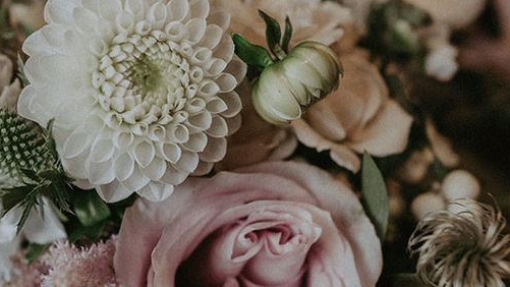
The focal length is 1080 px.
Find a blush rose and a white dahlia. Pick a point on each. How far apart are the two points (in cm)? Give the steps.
Blush rose: at (249, 266), depth ≈ 31.4 cm
White dahlia: at (134, 82), depth ≈ 29.2 cm
Offset in the image plane ≈ 6.2 cm
Depth offset = 31.4 - 29.2 = 2.2 cm
Straight-line distance = √(offset in the image plane² + depth offset²) = √(6.2² + 2.2²) = 6.6 cm
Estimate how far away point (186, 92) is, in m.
0.293
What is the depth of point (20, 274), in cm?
31.7
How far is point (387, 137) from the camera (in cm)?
32.2
